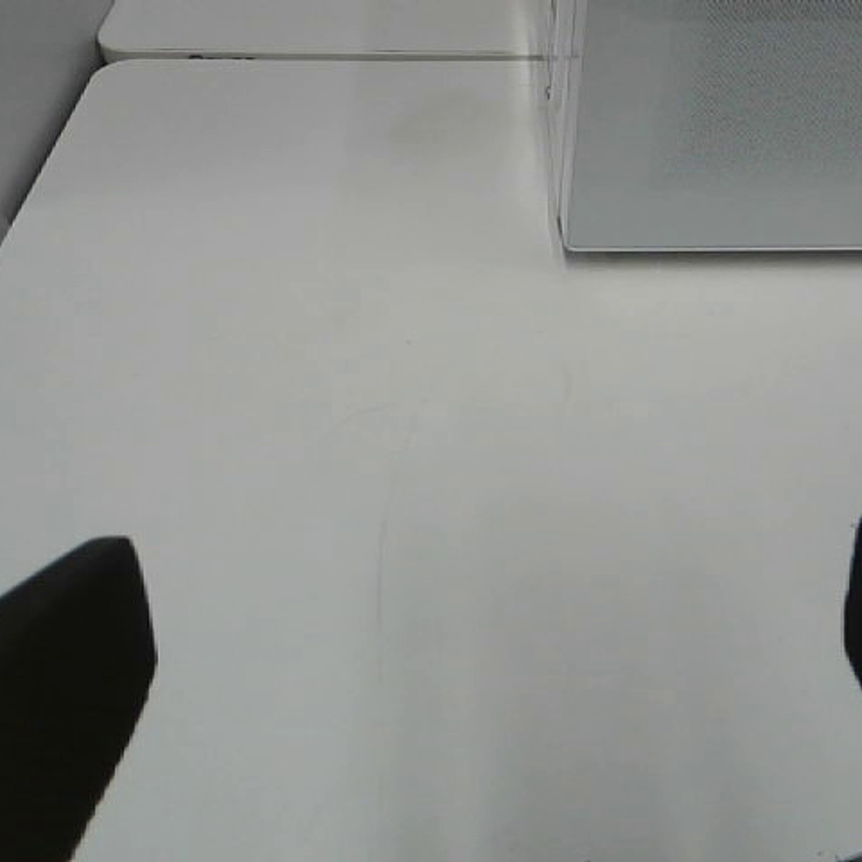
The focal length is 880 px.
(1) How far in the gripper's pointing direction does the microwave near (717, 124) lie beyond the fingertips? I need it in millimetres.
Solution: Looks like 397 mm.
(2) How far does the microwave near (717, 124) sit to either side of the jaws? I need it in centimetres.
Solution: Around 12.2 cm right.
